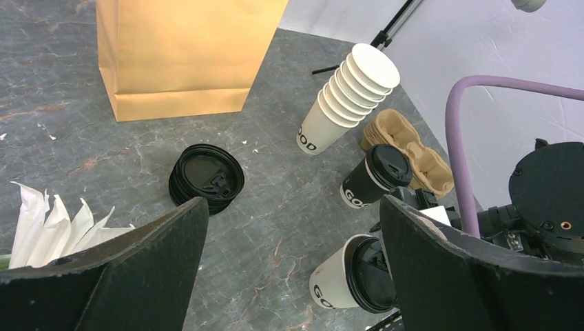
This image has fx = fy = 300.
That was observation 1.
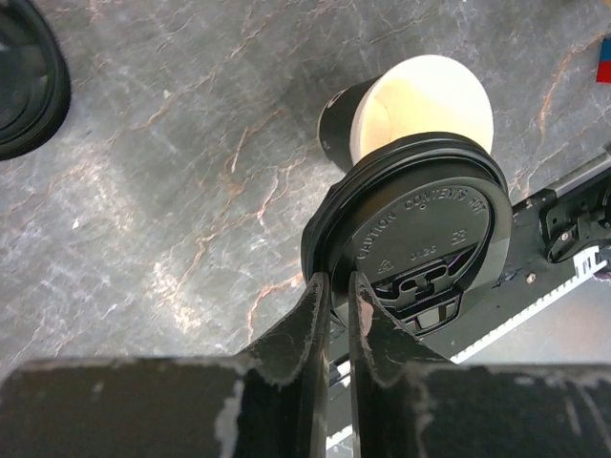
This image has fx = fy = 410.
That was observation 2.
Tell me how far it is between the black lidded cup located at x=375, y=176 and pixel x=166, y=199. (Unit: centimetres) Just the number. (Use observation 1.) 31.6
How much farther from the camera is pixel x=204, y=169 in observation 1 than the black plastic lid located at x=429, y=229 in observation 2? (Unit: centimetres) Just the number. 26.2
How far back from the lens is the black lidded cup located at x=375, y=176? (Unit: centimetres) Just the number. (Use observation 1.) 47.7
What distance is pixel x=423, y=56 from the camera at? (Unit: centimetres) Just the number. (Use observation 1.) 91.6
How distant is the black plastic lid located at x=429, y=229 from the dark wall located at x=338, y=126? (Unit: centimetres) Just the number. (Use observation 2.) 13.8
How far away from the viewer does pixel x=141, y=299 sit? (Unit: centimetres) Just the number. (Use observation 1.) 8.5
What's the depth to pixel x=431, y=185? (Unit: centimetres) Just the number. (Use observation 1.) 62.4
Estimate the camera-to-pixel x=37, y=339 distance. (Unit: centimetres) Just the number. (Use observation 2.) 30.3
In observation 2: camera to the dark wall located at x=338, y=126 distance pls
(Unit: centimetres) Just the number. 26.4
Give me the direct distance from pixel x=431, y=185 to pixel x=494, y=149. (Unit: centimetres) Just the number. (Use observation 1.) 29.7
